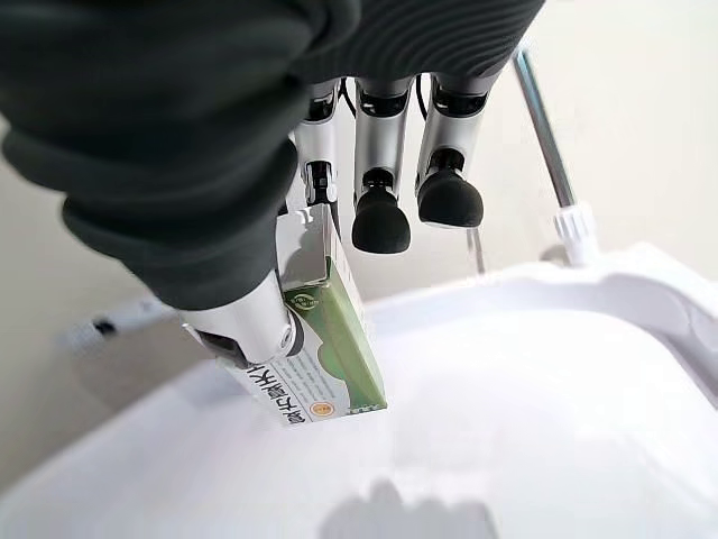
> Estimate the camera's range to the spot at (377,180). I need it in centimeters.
13.5
